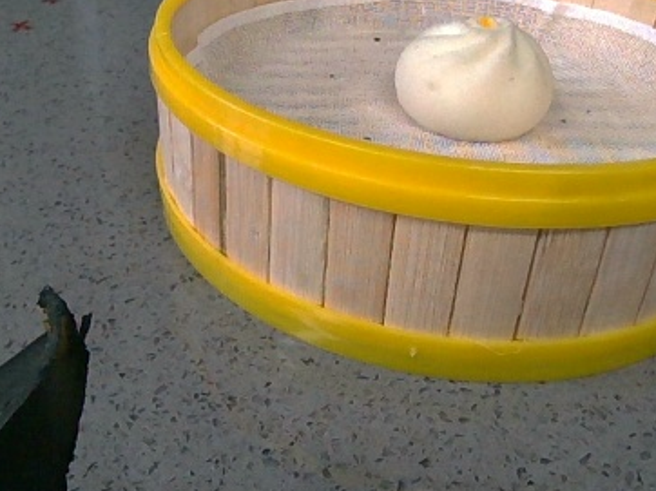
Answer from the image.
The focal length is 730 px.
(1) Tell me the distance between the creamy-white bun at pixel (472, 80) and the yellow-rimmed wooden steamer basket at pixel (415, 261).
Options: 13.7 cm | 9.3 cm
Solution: 9.3 cm
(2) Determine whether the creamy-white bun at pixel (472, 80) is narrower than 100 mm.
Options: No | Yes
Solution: Yes
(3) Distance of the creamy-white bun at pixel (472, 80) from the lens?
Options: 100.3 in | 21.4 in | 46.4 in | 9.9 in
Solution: 9.9 in
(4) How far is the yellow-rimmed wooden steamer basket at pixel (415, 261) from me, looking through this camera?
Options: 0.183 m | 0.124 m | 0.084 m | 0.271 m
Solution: 0.183 m
